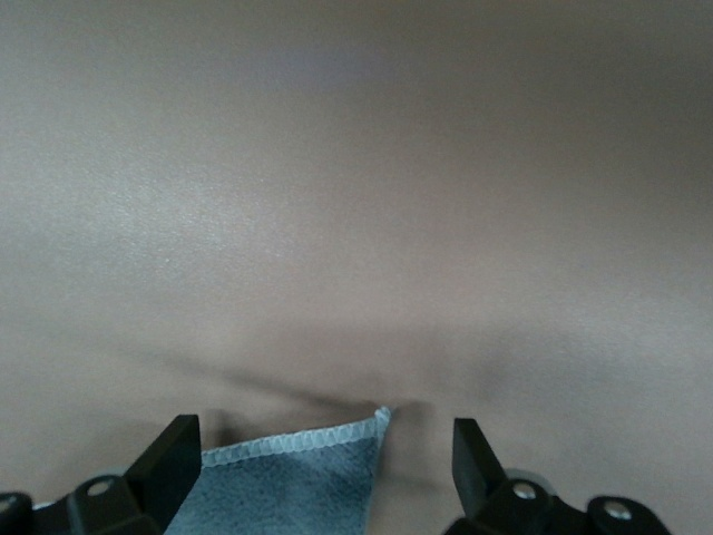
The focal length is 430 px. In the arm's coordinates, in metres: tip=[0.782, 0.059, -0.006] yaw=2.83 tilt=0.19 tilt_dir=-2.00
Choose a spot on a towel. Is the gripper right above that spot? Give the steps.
Towel: at (305, 482)
Spot straight below the gripper: (330, 426)
Error right in the image ~ -0.009 m
Error up in the image ~ -0.018 m
Image right, in the arm's axes = (cos(yaw), sin(yaw)) = (cos(2.83), sin(2.83)) = (-0.952, 0.307)
Image up, in the arm's axes = (-sin(yaw), cos(yaw)) = (-0.307, -0.952)
Move = error right * image right + error up * image up = -0.009 * (-0.952, 0.307) + (-0.018) * (-0.307, -0.952) = (0.014, 0.014) m
Goal = tip + move = (0.782, 0.059) + (0.014, 0.014) = (0.796, 0.073) m
Length of the move = sqrt(0.014**2 + 0.014**2) = 0.01980 m
Lined up (within 0.02 m)? 0.01980 < 0.02, so yes
